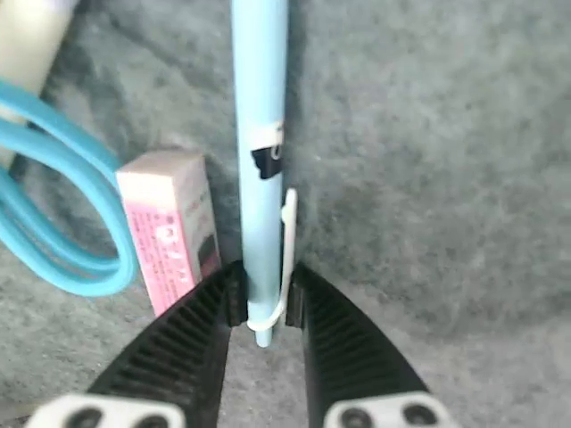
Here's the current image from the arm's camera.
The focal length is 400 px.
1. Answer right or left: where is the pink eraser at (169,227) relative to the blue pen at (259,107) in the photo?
left
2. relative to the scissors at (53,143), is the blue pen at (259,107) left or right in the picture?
right
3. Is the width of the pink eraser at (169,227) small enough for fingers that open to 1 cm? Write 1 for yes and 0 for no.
0
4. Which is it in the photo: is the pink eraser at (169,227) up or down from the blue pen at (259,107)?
down
